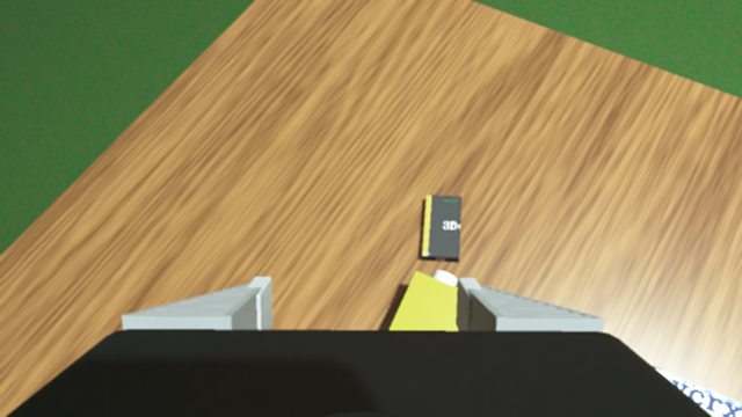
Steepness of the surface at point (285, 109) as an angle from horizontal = 0 degrees
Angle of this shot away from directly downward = 27 degrees
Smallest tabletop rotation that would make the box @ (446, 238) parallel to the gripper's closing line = 84 degrees
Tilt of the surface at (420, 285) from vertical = 90 degrees
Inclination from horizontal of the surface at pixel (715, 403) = 0 degrees
